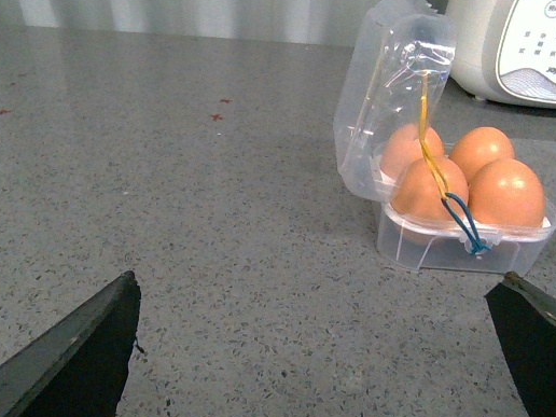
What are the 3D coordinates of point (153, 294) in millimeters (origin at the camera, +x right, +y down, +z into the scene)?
(-67, 46, 232)

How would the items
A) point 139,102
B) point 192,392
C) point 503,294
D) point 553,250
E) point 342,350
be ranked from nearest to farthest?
point 503,294, point 192,392, point 342,350, point 553,250, point 139,102

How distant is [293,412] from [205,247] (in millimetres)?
116

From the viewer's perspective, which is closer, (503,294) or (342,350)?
(503,294)

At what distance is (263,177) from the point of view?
34.2 cm

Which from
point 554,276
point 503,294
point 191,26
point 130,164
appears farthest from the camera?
point 191,26

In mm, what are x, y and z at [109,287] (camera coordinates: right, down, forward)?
(-36, 17, 92)

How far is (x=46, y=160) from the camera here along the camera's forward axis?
347mm

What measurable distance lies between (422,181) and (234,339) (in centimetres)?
13.4

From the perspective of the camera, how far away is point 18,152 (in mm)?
356

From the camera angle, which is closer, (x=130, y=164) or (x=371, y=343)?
(x=371, y=343)

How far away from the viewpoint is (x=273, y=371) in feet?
0.648

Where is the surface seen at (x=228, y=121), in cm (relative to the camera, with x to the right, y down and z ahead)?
(-5.0, -8.8, 43.3)

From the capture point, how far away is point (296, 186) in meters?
0.332

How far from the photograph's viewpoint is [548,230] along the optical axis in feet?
0.799

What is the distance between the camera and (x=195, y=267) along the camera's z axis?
251 millimetres

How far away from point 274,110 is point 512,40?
0.259 meters

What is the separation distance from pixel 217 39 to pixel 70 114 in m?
0.380

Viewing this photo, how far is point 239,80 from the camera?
54.7cm

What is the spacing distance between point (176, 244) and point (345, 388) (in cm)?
13.3

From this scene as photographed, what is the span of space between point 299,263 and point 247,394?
89 mm

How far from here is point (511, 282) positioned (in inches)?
3.73

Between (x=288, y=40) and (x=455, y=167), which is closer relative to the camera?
(x=455, y=167)
